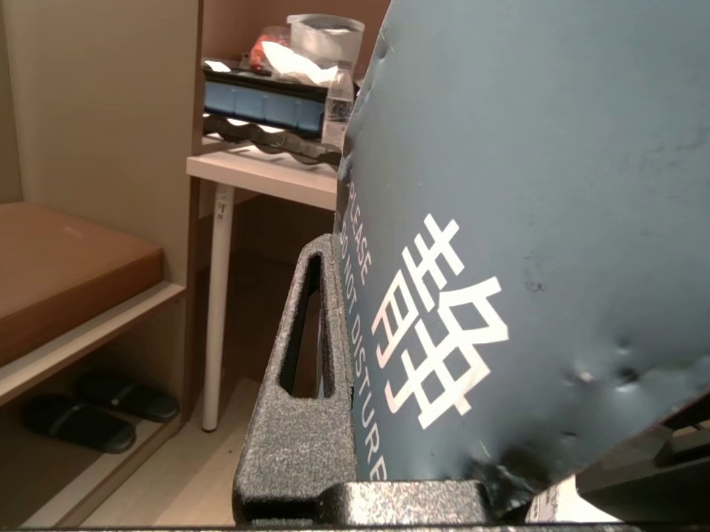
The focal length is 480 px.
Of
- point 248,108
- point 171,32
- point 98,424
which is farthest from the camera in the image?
point 248,108

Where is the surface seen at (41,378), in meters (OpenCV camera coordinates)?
(-0.500, 0.180, 0.711)

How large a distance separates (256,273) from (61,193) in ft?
3.73

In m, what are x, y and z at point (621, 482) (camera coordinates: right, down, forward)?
(0.131, 0.108, 0.246)

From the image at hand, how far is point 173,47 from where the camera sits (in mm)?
888

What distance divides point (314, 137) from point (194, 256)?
19.32 inches

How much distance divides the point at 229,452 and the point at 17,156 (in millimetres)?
909

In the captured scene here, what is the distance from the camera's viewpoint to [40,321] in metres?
0.74

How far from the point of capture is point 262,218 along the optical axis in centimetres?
226.1

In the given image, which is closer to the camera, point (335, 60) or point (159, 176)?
point (159, 176)

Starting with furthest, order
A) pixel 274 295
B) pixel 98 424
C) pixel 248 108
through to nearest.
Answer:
1. pixel 274 295
2. pixel 248 108
3. pixel 98 424

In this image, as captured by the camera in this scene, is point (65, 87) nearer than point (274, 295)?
Yes

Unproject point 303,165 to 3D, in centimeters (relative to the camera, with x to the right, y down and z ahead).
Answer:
(-11.3, -21.5, 103.2)

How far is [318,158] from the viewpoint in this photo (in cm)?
97.3

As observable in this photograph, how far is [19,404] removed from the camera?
1059 millimetres

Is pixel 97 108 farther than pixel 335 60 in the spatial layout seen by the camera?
No

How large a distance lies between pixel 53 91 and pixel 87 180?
0.20 meters

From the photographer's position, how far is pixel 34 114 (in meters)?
1.03

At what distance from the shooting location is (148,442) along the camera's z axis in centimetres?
110.2

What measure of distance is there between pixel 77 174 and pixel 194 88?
39.2 cm

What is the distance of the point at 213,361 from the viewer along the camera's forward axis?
1.15m

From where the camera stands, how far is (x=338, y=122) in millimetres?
1073

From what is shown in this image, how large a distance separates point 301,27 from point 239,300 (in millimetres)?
1061
